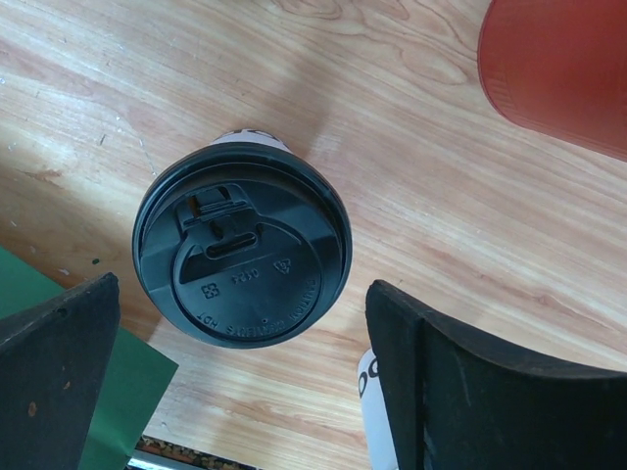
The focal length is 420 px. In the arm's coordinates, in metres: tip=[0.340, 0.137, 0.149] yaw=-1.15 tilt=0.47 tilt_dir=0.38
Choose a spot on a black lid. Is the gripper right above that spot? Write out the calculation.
Black lid: pixel (243, 232)
Going straight down, the gripper lands at: (242, 272)
Error right in the image ≈ 0.002 m
Error up in the image ≈ 0.017 m
Image right, in the arm's axes = (cos(yaw), sin(yaw)) = (cos(-1.15), sin(-1.15)) = (0.408, -0.913)
Image up, in the arm's axes = (-sin(yaw), cos(yaw)) = (0.913, 0.408)
Move = error right × image right + error up × image up = 0.002 × (0.408, -0.913) + 0.017 × (0.913, 0.408) = (0.016, 0.005) m
New position = tip + move = (0.340, 0.137) + (0.016, 0.005) = (0.356, 0.142) m
Distance to move = √(0.016² + 0.005²) = 0.017 m
Lined up (within 0.02 m)? 0.017 < 0.02, so yes
